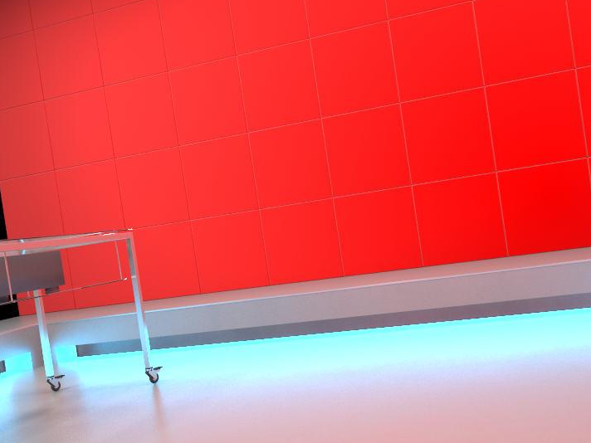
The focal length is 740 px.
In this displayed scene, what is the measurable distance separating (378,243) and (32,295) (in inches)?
91.5

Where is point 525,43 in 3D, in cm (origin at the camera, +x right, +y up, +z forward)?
(131, 101, 419)

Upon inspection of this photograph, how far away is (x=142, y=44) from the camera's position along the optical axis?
16.4 feet

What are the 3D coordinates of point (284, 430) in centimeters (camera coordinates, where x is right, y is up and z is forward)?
(-3, -62, 215)

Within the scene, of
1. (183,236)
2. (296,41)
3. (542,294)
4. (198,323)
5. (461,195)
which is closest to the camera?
(542,294)

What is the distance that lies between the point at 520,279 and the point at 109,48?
3181mm

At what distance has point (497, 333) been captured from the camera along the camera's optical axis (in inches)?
128

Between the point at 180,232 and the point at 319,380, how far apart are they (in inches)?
94.2

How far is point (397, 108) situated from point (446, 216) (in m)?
0.72

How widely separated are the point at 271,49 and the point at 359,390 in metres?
2.77

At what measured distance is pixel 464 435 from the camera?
1.85m

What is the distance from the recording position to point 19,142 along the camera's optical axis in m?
5.35

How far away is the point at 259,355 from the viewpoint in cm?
358

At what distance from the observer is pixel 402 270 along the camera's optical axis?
4385 mm

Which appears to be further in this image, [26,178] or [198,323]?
[26,178]

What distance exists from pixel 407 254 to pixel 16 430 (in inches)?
99.4

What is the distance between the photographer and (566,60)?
13.5 feet

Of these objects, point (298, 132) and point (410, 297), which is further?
point (298, 132)

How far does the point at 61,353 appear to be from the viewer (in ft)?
14.5

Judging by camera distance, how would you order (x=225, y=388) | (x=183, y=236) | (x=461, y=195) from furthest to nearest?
1. (x=183, y=236)
2. (x=461, y=195)
3. (x=225, y=388)

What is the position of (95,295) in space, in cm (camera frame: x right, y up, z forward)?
(-141, -52, 520)

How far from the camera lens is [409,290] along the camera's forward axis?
365 centimetres
